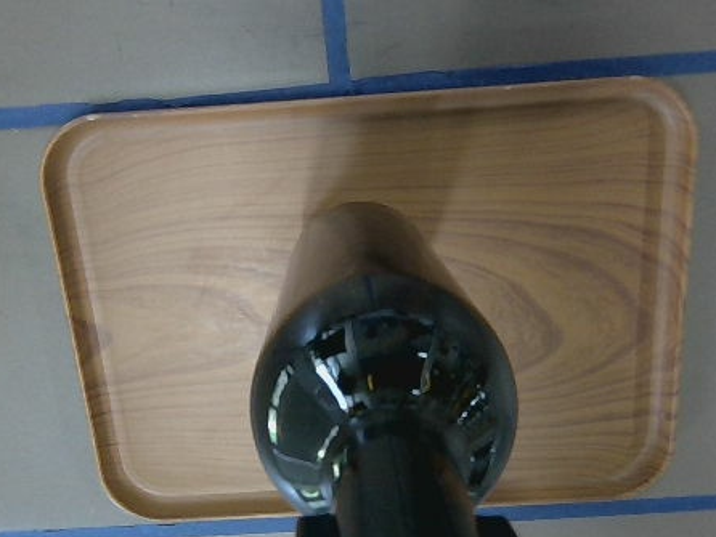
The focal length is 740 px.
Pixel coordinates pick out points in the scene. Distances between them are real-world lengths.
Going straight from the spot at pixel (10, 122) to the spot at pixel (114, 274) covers 8.7 centimeters.
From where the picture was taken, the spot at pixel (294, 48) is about 34.8 centimeters away.
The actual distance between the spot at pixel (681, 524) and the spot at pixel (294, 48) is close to 33.6 centimeters.
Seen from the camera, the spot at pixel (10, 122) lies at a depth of 35.8 centimeters.
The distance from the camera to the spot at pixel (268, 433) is 19.3 centimeters.
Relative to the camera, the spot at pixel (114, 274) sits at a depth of 37.8 centimeters.
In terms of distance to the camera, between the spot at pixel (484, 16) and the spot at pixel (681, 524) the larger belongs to the spot at pixel (681, 524).
